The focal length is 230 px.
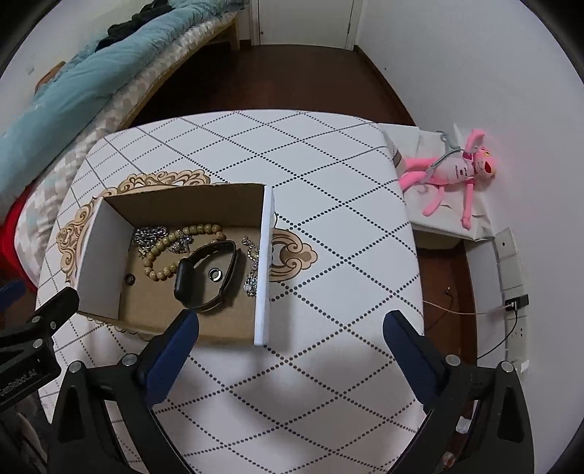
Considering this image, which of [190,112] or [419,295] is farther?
[190,112]

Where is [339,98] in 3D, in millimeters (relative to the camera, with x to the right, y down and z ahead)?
(275, -837, 1036)

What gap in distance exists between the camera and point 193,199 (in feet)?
0.606

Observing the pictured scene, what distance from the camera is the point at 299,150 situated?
27.7 centimetres

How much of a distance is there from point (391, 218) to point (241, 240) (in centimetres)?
17.1

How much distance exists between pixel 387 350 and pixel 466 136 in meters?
0.801

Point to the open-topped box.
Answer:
(263, 263)

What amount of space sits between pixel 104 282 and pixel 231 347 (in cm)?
14.9

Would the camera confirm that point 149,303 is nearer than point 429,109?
Yes

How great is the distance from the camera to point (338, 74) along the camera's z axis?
3.829ft

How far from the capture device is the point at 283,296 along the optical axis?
0.209 metres

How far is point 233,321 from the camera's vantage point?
196mm

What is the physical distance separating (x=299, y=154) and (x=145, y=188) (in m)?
0.213

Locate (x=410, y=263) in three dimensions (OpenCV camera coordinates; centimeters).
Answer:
(13.2, 1.7, 22.3)

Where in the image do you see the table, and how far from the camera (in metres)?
[328, 364], 0.185 metres

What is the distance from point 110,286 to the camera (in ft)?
0.590

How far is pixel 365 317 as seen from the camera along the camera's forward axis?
20.2cm

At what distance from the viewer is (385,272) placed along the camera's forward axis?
0.718 feet

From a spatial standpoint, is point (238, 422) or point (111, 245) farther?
point (111, 245)
